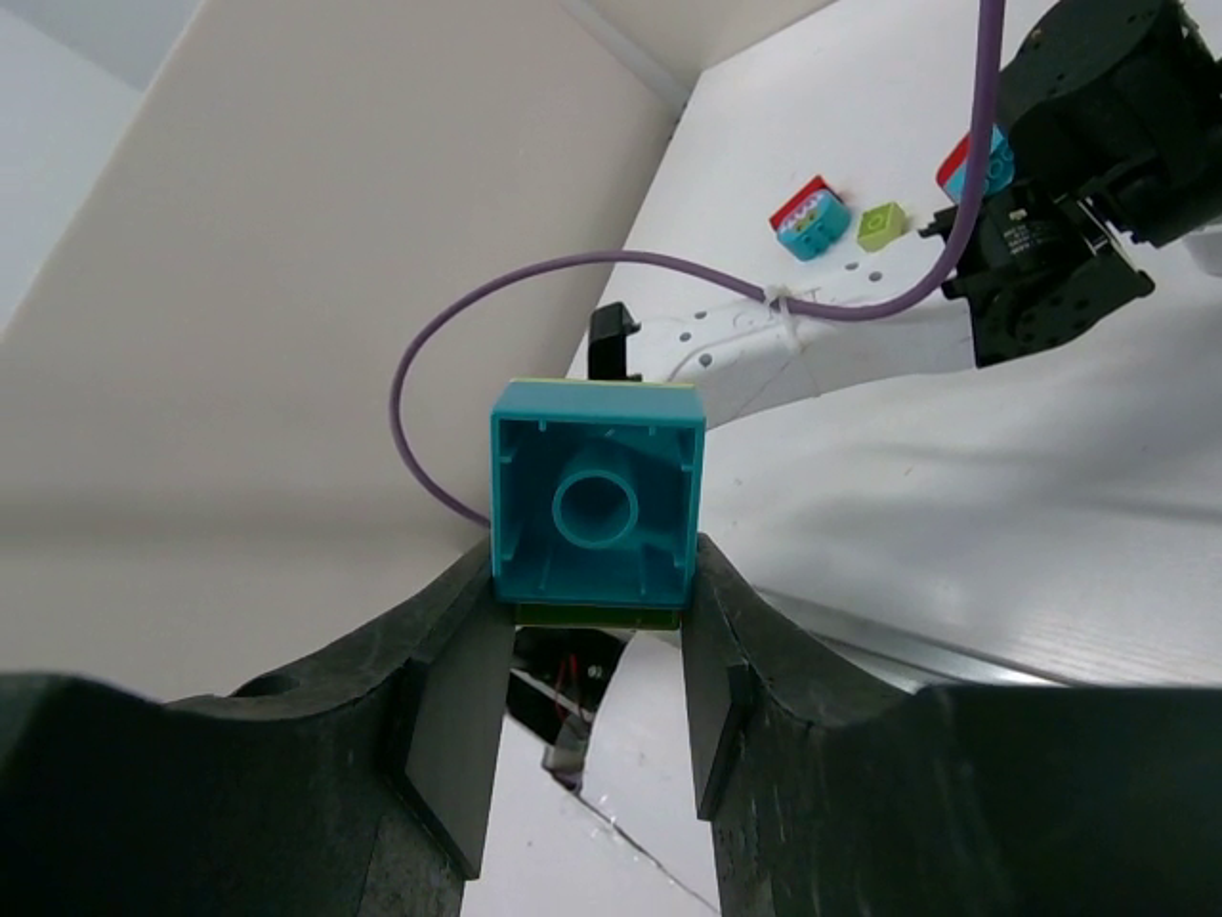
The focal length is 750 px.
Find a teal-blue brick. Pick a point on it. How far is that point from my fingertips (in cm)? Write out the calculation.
Where the fingertips would meet: at (598, 549), depth: about 14.9 cm
Teal-blue brick: at (596, 459), depth: about 11.5 cm
Forward = object depth - fingertip depth = 11.5 - 14.9 = -3.4 cm
Right of the fingertips: about 0.1 cm
Down from the fingertips: about -1.8 cm
Total distance = sqrt(forward^2 + right^2 + down^2) = sqrt((-3.4)^2 + 0.1^2 + (-1.8)^2) = 3.8 cm
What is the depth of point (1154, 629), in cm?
37.8
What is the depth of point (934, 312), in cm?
35.9
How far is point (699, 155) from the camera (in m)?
0.982
